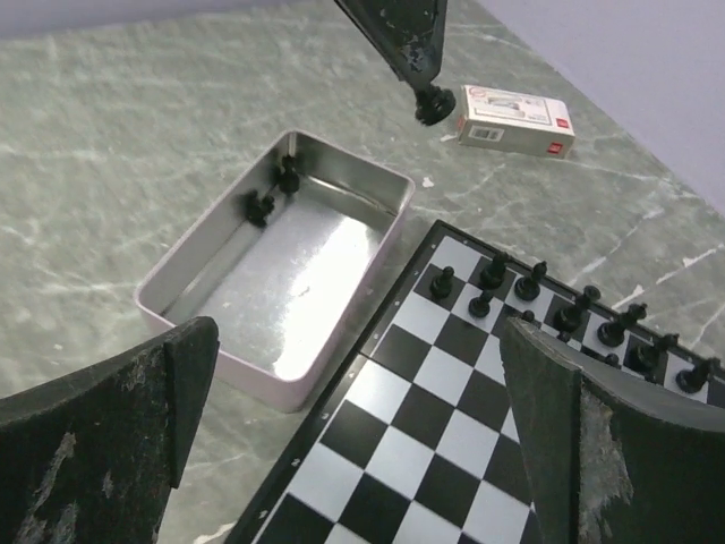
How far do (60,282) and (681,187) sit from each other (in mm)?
577

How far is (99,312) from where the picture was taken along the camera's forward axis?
13.21 inches

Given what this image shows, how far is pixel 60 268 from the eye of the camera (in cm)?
35.0

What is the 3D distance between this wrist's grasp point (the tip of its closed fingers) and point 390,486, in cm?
16.9

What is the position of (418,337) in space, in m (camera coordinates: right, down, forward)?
(0.039, 0.045, 0.340)

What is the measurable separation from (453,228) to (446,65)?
268 mm

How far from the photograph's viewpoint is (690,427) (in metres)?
0.062

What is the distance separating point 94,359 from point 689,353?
42.3cm

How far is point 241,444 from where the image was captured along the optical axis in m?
0.300

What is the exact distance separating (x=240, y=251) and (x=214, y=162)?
100mm

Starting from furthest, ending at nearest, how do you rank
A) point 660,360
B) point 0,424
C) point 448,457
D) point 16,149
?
point 16,149
point 660,360
point 448,457
point 0,424

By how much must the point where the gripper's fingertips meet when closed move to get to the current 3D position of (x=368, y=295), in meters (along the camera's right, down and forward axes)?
(0.006, 0.000, 0.221)

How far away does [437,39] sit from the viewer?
0.175 m

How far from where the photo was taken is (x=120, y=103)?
0.455m

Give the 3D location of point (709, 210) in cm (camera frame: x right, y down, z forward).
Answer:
(35.8, -6.4, 49.2)

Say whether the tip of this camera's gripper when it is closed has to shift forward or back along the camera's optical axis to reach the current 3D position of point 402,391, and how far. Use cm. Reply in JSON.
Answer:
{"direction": "forward", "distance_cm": 16.6}

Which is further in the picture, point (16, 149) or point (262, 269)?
point (16, 149)

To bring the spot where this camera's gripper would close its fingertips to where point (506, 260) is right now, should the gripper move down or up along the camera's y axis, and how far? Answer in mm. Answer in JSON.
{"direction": "up", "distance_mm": 27}

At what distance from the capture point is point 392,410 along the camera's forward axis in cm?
30.8

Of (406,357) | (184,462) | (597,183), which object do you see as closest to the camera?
(184,462)

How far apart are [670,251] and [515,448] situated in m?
0.273

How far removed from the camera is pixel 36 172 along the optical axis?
39.6 cm

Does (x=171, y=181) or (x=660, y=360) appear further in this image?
(x=171, y=181)

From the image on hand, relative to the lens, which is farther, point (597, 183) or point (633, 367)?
point (597, 183)

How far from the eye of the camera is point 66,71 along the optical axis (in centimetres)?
47.0

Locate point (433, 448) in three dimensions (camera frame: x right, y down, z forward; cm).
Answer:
(4.3, 10.7, 29.7)

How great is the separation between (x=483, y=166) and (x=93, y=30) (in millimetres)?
428
